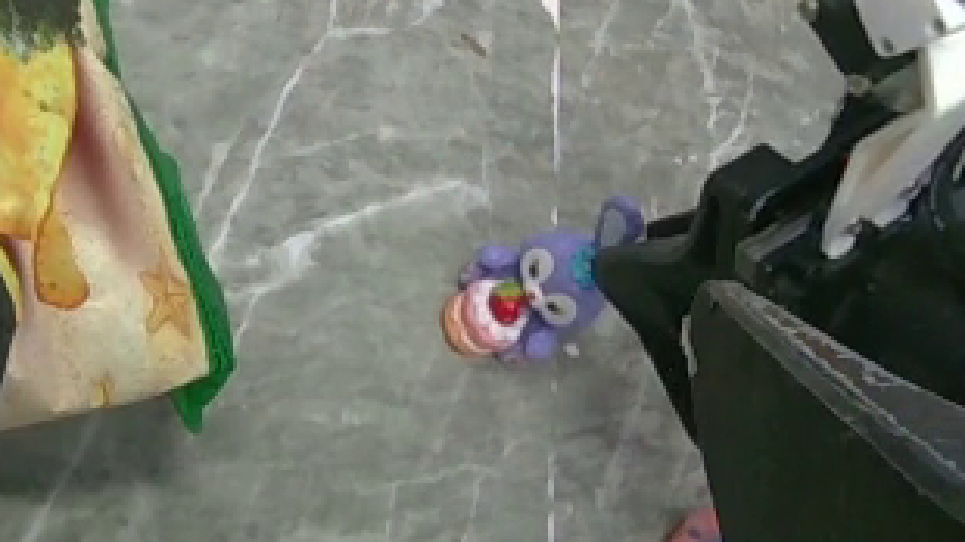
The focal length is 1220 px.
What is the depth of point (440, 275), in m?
0.460
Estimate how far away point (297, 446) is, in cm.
40.3
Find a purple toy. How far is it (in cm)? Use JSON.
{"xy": [530, 294], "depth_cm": 43.3}
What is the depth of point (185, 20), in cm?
44.7
